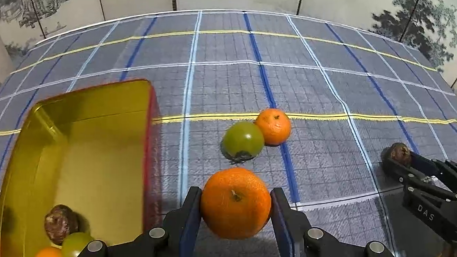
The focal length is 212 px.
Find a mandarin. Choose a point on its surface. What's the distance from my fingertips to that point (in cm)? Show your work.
Where the fingertips would meet: at (234, 192), depth ≈ 13.1 cm
Mandarin: at (235, 203), depth ≈ 9.9 cm
Forward = object depth − fingertip depth = 9.9 − 13.1 = -3.2 cm
Right of the fingertips ≈ 0.1 cm
Down from the fingertips ≈ -0.3 cm
Straight-line distance = √(forward² + right² + down²) = √((-3.2)² + 0.1² + (-0.3)²) = 3.2 cm
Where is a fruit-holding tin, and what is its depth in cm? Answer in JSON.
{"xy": [75, 114], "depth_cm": 21.0}
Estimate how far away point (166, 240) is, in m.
0.071
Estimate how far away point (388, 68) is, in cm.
35.2
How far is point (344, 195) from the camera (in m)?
0.187
